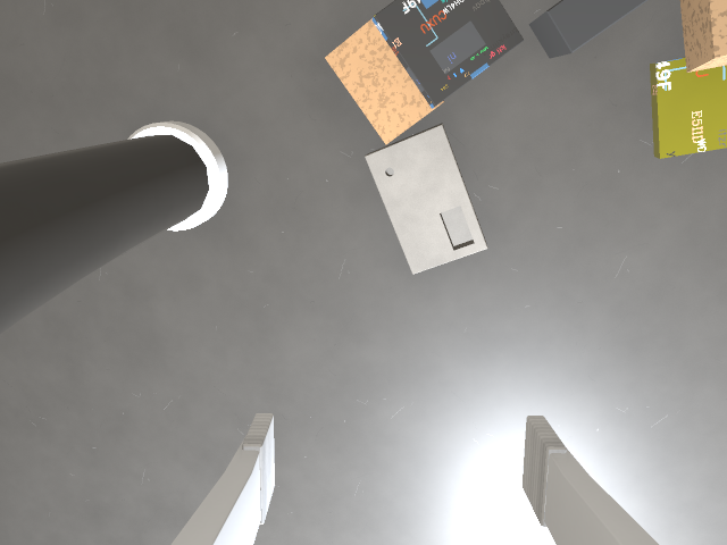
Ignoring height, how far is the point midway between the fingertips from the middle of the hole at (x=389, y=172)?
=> 47 millimetres
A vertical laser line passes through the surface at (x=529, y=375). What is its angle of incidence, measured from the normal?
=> 0 degrees
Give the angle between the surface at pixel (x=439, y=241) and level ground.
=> 0 degrees
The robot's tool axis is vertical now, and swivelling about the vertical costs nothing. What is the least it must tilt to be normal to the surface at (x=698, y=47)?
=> 90 degrees
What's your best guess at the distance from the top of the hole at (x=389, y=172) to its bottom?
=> 9 millimetres
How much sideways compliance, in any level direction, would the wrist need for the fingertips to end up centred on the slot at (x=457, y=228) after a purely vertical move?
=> 23 millimetres
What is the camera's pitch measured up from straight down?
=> 20 degrees
